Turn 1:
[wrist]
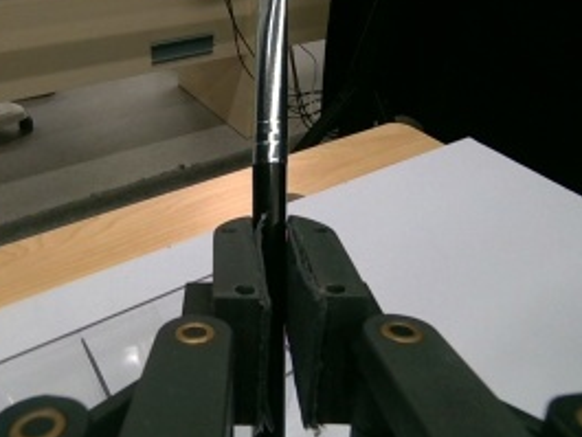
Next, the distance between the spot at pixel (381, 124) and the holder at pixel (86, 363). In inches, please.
It comes to 57 inches.
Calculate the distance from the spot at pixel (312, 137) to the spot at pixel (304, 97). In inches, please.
The distance is about 19 inches.
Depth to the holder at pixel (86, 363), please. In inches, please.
The depth is 8 inches.
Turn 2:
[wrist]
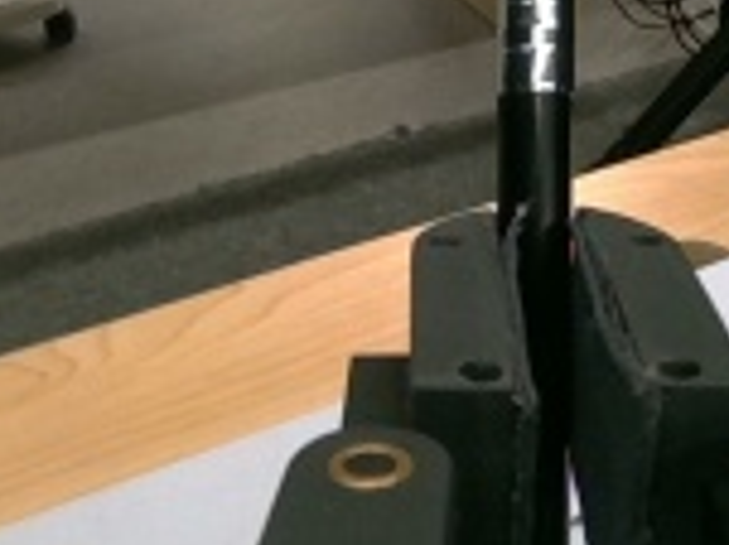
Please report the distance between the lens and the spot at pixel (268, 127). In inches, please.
Around 64 inches.
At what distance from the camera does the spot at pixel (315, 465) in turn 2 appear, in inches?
I'd estimate 3 inches.
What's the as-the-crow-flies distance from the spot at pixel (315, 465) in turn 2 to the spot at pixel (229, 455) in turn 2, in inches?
~11 inches
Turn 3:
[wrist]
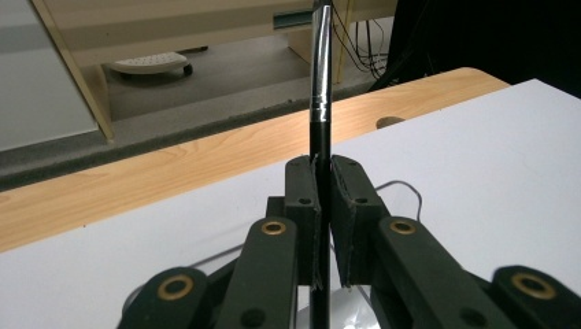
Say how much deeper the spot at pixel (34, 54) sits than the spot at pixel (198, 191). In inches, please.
The spot at pixel (34, 54) sits 27 inches further back.
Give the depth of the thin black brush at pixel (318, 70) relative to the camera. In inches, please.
Approximately 4 inches.
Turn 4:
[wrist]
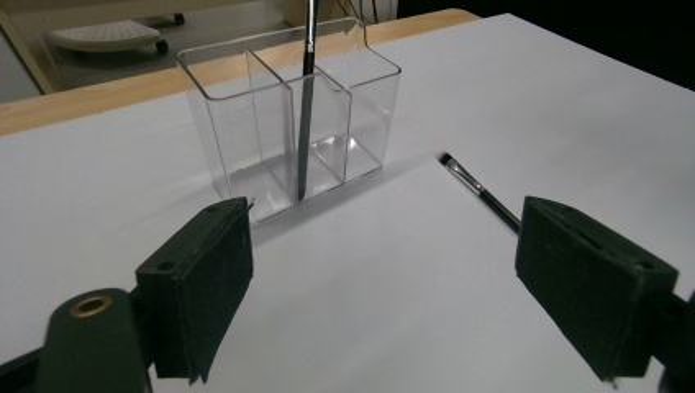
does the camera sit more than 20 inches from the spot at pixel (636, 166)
No.
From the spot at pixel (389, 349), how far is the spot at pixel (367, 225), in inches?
The distance is about 3 inches.
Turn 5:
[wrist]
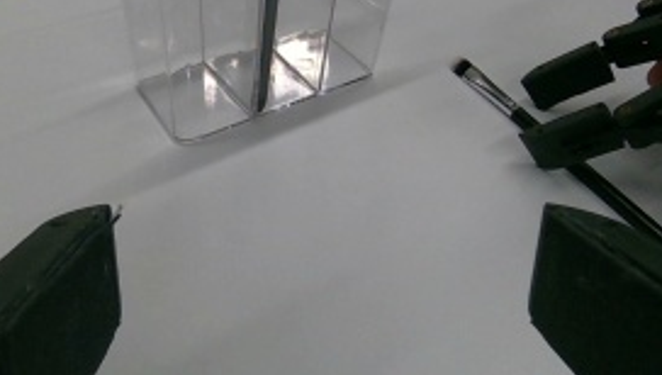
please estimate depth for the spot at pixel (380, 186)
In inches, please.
Looks like 10 inches.
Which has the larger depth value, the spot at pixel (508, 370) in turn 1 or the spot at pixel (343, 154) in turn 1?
The spot at pixel (343, 154) in turn 1 lies farther out.
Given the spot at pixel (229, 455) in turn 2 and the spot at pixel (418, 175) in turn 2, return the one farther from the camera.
The spot at pixel (418, 175) in turn 2 is the farther one.
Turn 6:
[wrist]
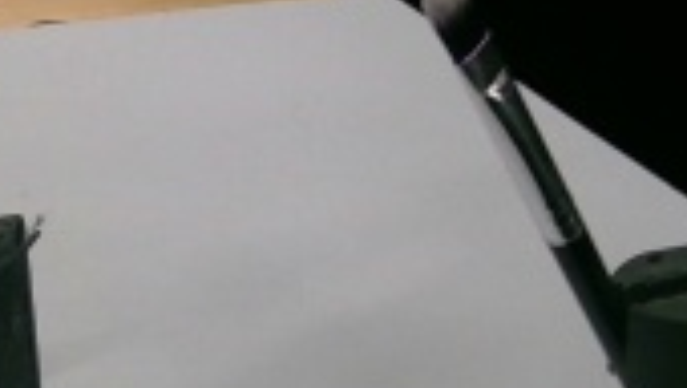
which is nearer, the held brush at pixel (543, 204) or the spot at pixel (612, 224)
It looks like the held brush at pixel (543, 204) is nearer.
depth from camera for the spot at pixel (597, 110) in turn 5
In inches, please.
Approximately 10 inches.
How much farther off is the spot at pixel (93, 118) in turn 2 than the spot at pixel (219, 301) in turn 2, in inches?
48 inches.
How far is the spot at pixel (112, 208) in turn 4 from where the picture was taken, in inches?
10 inches, roughly.
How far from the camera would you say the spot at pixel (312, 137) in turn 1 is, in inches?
It's 62 inches away.
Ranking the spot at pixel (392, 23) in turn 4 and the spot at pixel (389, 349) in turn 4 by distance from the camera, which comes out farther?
The spot at pixel (392, 23) in turn 4 sits farther back.
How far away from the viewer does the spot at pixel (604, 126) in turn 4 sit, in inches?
14 inches from the camera.
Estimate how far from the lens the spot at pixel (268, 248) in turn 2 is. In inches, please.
The camera is 56 inches from the spot at pixel (268, 248) in turn 2.
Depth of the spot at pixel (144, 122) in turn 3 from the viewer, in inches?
Roughly 55 inches.
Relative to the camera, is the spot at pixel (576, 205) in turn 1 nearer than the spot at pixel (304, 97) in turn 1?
Yes.
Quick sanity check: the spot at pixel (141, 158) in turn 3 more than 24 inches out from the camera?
No.
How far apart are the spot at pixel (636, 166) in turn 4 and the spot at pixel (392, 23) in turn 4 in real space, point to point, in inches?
16 inches or so.
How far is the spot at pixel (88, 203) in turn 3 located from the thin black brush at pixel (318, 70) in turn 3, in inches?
That's roughly 11 inches.
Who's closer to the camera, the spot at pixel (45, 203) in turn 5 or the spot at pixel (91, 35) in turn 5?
The spot at pixel (45, 203) in turn 5 is nearer the lens.
